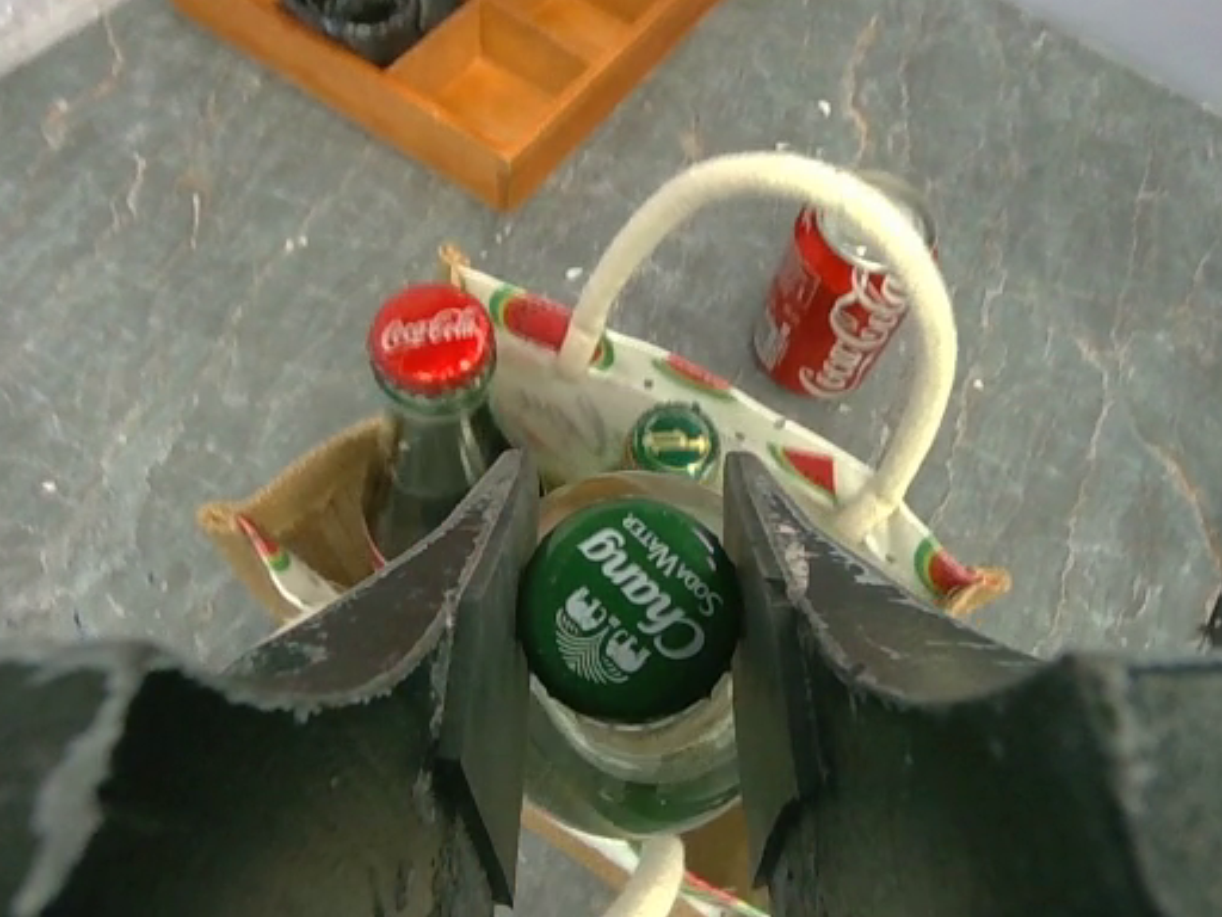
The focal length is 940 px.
Input: Quick check: width of the green cap at <628, 588>? Measure in mm. Leave out the unit.
Output: 20
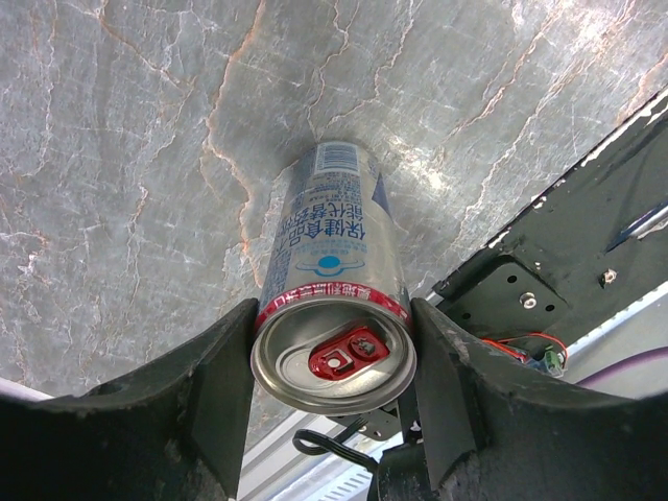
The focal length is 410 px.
Input: Quick check: width of the silver can? Measure in mm. Leave out the unit.
Output: 45
